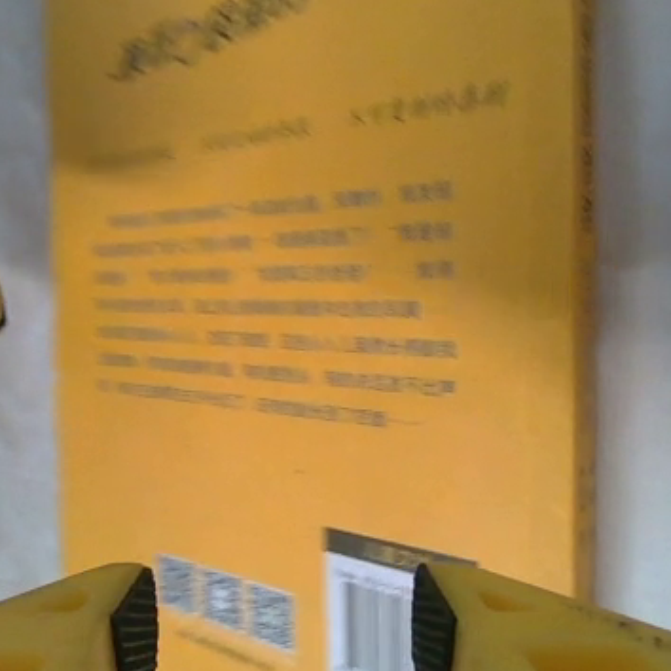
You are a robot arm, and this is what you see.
Question: how much do i slide the jaws over and up or down so they're lined up on the barcode seen at (376, 634)
A rough figure will do. Reply in plain English.
Answer: 2 cm right and 5 cm down, then it's aligned.

Question: Estimate the camera's range to the barcode seen at (376, 634). A rough figure will do. Reply in plain English.
Answer: 15 cm, roughly.

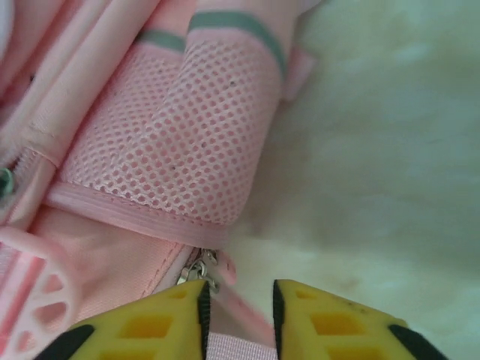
Question: how much do i slide the jaws over and up or down so they're lined up on the blurred pink zipper pull strap seen at (244, 308)
A rough figure will do. Reply in plain English.
Answer: 0 cm right and 6 cm down, then it's aligned.

Question: Estimate the camera's range to the blurred pink zipper pull strap seen at (244, 308). A rough figure will do. Reply in plain English.
Answer: 16 cm, roughly.

